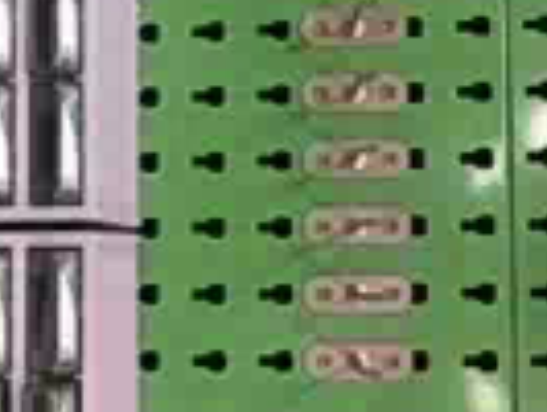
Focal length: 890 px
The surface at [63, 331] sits 50.5 cm from the camera.
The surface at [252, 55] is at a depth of 67.4 cm.
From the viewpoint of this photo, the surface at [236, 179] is 66.9 cm away.
